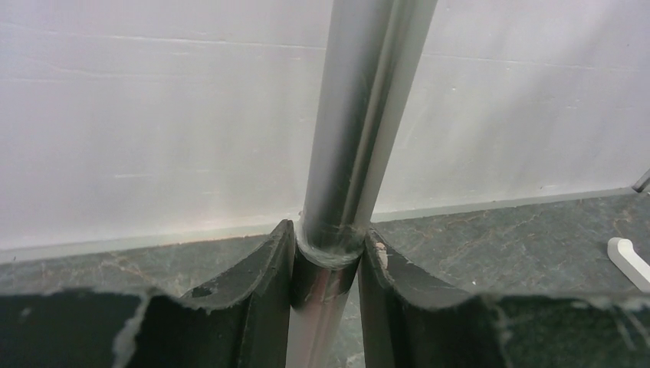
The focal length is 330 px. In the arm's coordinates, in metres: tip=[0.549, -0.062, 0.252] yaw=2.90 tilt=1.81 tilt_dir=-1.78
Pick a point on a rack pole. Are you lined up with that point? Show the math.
Rack pole: at (360, 123)
Going straight down, the gripper lands: below the picture
Offset right in the picture ≈ 0.001 m
Offset up in the picture ≈ -0.026 m, after correcting for the viewing angle (in raw pixels, the point is above the landing spot)
Picture right, in the arm's axes = (cos(yaw), sin(yaw)) = (cos(2.90), sin(2.90)) = (-0.971, 0.239)
Picture up, in the arm's axes = (-sin(yaw), cos(yaw)) = (-0.239, -0.971)
Move = offset right × picture right + offset up × picture up = 0.001 × (-0.971, 0.239) + (-0.026) × (-0.239, -0.971) = (0.005, 0.025) m
New position = tip + move = (0.549, -0.062) + (0.005, 0.025) = (0.554, -0.037) m
Distance to move = √(0.005² + 0.025²) = 0.025 m
Lined up (within 0.02 m)? 0.025 ≥ 0.02, so no
